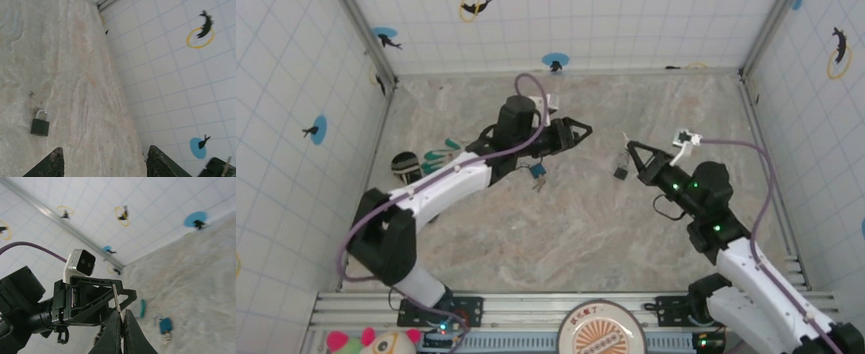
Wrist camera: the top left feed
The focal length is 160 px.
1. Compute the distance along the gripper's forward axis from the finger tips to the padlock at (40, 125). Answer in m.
0.174
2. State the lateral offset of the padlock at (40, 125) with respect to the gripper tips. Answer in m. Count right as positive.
-0.120
